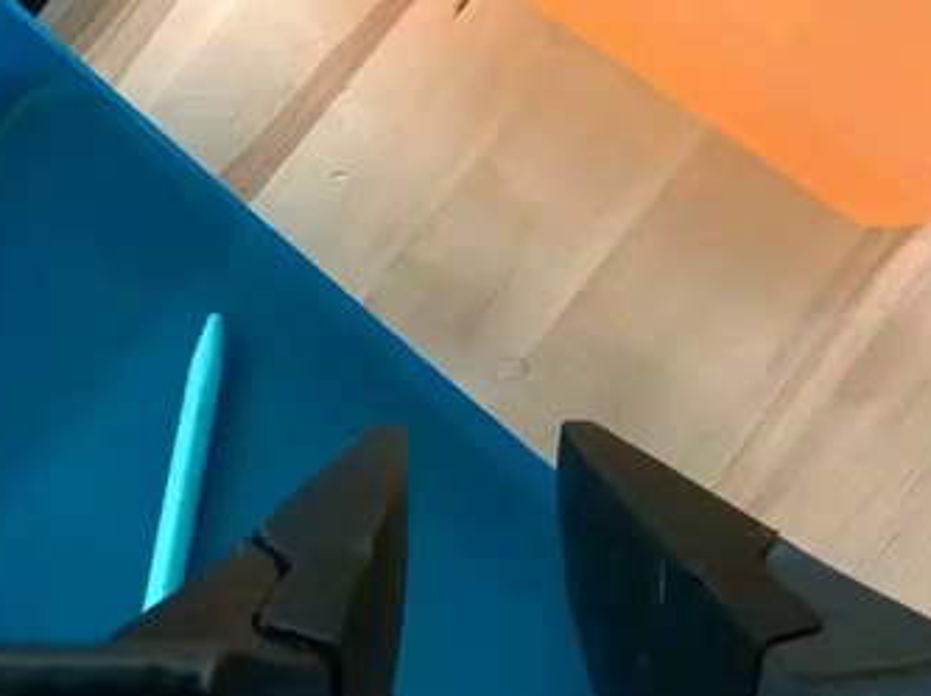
Operator: Would you say the thin light-blue stick at <180, 462> is left or right of the gripper? Answer in a sentence.
Robot: Aligning the TCP with the thin light-blue stick at <180, 462> requires a shift to the left.
Operator: Along the approach direction, how far must the gripper still advance to reach the thin light-blue stick at <180, 462>? Answer in a sentence.
Robot: The approach depth from the fingertips to the thin light-blue stick at <180, 462> is about 11.7 cm.
